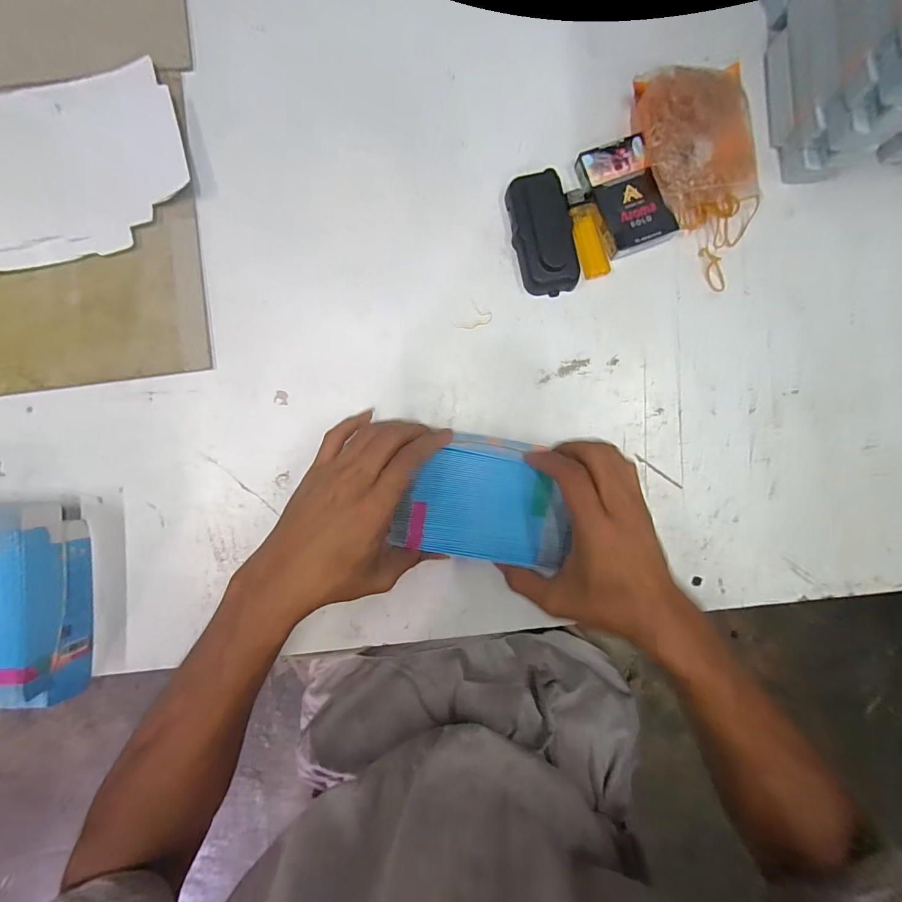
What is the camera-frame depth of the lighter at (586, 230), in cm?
38.5
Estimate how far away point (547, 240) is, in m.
0.365
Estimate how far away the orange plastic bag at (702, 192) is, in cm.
37.5
